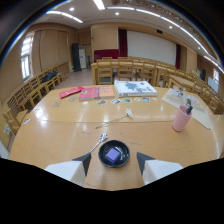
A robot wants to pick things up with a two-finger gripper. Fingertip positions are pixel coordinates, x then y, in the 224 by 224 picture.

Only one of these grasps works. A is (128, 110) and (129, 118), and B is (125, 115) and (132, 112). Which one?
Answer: B

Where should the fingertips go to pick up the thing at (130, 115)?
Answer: [[125, 115], [132, 113]]

